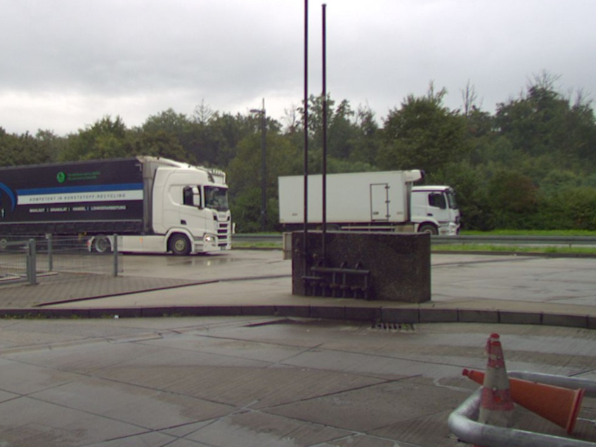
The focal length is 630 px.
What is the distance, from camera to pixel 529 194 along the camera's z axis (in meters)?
43.8

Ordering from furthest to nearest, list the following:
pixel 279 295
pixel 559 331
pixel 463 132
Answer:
pixel 463 132 → pixel 279 295 → pixel 559 331

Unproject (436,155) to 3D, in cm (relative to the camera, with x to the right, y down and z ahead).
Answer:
(890, -442, 4459)

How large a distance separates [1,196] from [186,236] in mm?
9838

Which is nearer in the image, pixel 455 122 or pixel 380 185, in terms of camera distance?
pixel 380 185

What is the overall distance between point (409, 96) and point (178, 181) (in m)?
26.8

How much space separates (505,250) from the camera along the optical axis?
1022 inches

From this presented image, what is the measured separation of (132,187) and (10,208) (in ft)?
22.8

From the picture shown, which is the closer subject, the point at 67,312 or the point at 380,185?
the point at 67,312

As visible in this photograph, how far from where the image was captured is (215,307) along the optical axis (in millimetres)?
9604

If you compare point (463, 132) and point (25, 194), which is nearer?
point (25, 194)

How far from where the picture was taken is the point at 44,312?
9.02 metres

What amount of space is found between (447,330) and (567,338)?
1326mm

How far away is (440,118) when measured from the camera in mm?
45394

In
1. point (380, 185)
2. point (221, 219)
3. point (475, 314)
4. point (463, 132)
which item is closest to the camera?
point (475, 314)

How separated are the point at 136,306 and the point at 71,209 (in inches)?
734

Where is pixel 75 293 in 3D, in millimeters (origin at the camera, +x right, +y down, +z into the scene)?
(-4061, 1265, 11118)

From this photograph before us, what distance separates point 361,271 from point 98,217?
59.9 ft

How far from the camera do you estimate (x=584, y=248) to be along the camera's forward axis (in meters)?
27.0

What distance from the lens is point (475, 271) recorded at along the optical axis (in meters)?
18.6

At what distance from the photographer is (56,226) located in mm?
26839

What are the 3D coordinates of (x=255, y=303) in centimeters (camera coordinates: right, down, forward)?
(-68, 121, 998)

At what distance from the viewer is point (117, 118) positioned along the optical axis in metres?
54.7
